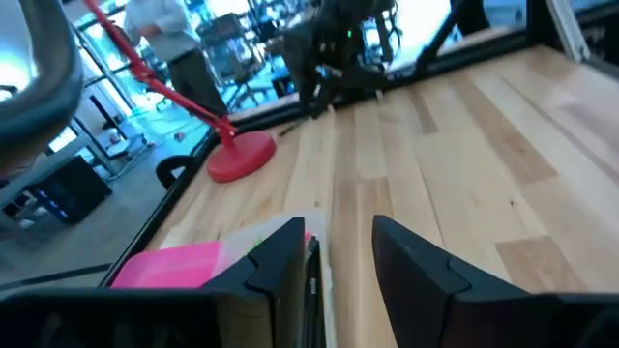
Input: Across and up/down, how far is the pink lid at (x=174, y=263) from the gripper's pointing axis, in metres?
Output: Left 0.195 m; down 0.195 m
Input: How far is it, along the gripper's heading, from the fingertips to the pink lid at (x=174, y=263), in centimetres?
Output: 25.6 cm
